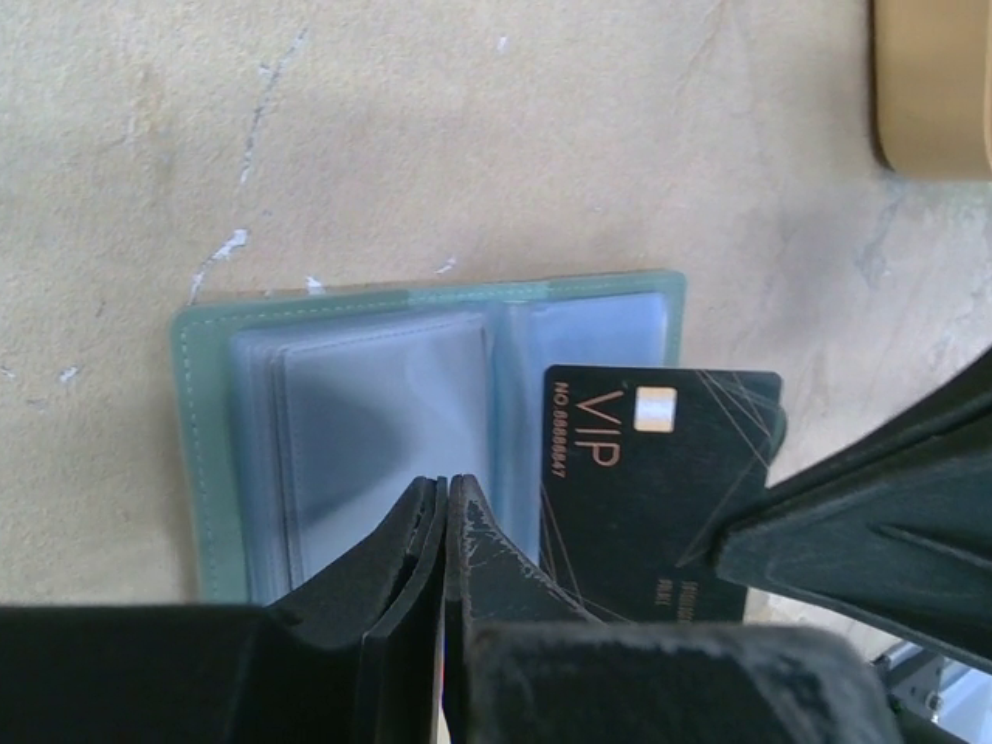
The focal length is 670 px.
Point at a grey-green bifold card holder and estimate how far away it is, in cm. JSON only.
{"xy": [355, 391], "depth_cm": 15.5}
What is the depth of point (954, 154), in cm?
26.1
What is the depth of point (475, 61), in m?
0.168
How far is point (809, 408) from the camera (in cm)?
30.3
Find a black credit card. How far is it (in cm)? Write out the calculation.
Location: (662, 434)
Opposite edges: (541, 492), (762, 498)
Apparent size = sqrt((762 - 541)^2 + (498 - 492)^2) = 221 px
Real size ≈ 5.3 cm
Distance from the camera = focal length * real size / apparent size = 670 * 5.3 / 221 = 16.1 cm
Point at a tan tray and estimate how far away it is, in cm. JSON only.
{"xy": [977, 58], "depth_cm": 23.7}
